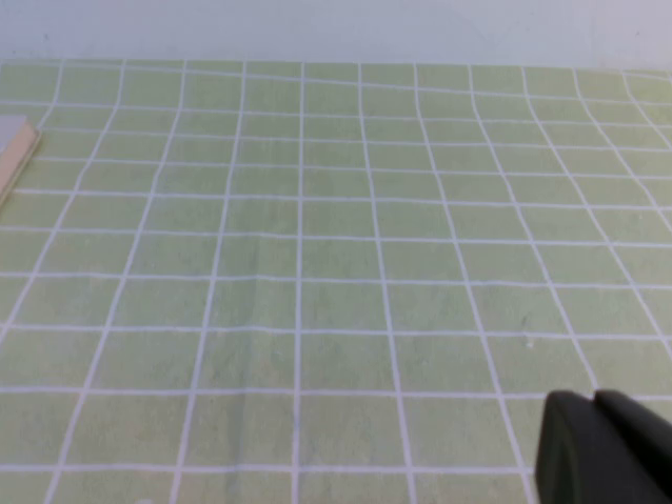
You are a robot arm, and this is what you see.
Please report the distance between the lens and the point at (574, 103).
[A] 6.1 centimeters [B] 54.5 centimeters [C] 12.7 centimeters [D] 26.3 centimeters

B

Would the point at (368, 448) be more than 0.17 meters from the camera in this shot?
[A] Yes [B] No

A

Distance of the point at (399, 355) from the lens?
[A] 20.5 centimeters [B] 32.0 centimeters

B

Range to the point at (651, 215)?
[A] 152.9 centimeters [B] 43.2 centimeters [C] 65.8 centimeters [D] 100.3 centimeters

B

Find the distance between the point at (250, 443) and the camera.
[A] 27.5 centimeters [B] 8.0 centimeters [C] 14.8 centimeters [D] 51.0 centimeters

A

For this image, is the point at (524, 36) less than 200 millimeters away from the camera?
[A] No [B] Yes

A

